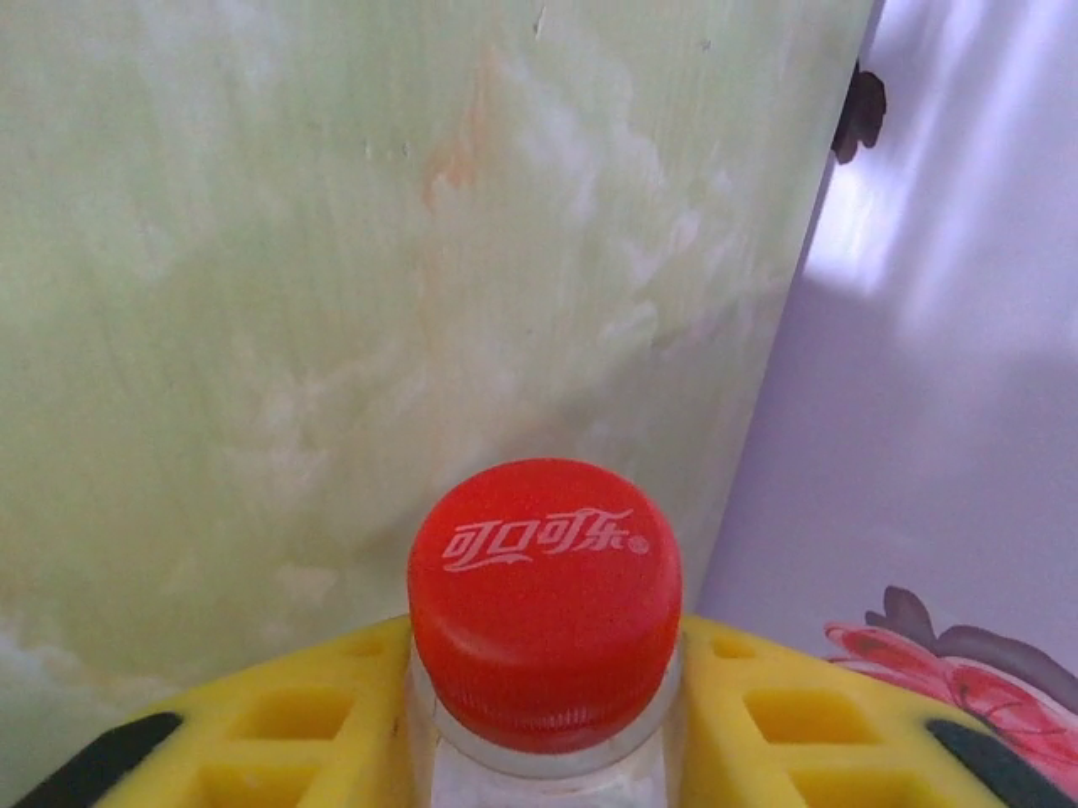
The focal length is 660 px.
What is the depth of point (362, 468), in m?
0.086
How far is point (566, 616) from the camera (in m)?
0.068
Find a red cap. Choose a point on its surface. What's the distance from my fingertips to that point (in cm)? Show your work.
Where the fingertips would meet: at (546, 610), depth: about 9.5 cm
Red cap: at (544, 564), depth: about 7.2 cm
Ahead = object depth - fingertip depth = 7.2 - 9.5 = -2.3 cm
Right of the fingertips: about 0.0 cm
Down from the fingertips: about -1.2 cm
Total distance = sqrt(ahead^2 + right^2 + down^2) = sqrt((-2.3)^2 + 0.0^2 + (-1.2)^2) = 2.6 cm
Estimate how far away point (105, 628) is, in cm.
6.6
